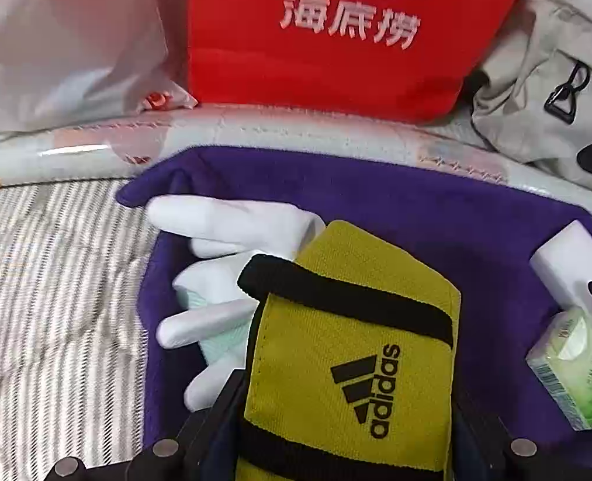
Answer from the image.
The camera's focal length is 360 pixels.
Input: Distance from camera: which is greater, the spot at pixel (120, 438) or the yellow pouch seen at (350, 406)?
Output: The spot at pixel (120, 438)
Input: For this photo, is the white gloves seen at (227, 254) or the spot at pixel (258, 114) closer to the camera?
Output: The white gloves seen at (227, 254)
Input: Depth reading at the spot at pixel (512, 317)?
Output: Around 21.1cm
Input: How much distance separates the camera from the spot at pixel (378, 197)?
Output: Around 22.4cm
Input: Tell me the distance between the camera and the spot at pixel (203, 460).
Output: Around 6.8cm
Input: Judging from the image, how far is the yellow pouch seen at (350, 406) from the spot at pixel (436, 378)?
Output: Around 2.6cm
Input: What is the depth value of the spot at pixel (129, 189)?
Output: Around 19.0cm
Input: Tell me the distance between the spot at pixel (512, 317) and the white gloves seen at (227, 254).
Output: Around 19.1cm
